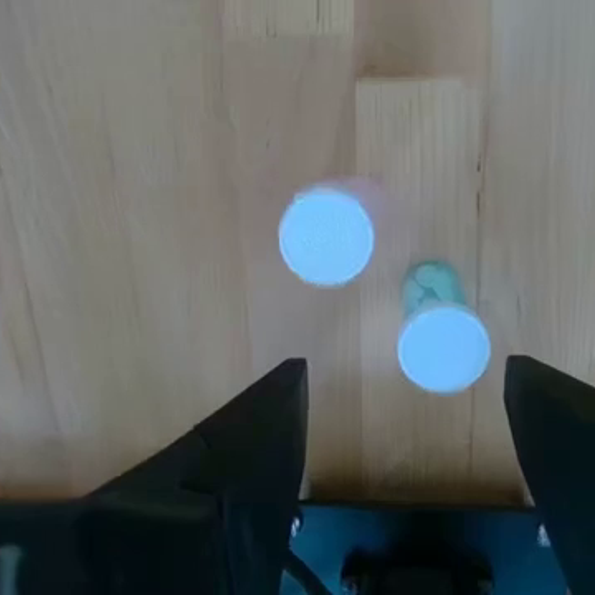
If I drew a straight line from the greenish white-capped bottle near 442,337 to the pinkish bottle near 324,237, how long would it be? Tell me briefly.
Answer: Around 4.3 cm, point to point.
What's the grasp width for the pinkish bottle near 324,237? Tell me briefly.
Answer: About 2.6 cm, judging by the image.
